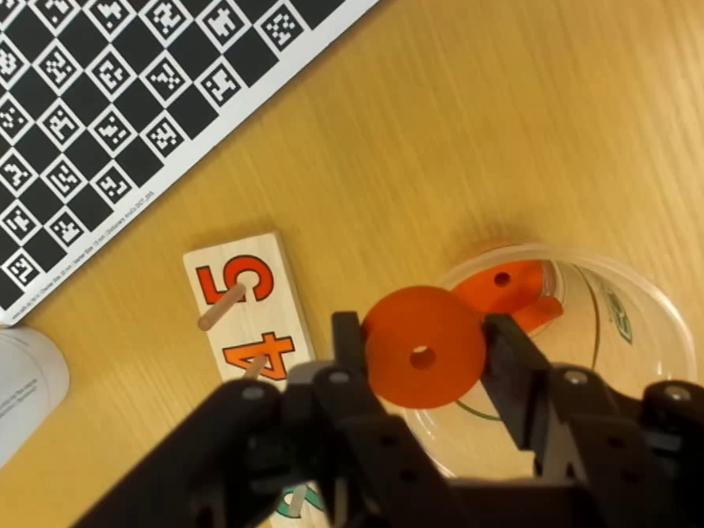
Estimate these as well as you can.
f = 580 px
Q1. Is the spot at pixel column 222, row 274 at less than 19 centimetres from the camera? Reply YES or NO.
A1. NO

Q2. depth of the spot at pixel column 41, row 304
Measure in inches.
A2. 13.3 inches

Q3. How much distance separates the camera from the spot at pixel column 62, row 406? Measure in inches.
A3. 14.1 inches

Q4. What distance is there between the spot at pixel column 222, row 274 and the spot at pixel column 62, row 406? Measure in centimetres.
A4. 15.2 centimetres

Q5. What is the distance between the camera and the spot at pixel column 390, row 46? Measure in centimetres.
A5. 27.3 centimetres

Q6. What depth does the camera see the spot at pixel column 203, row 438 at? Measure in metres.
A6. 0.102 metres

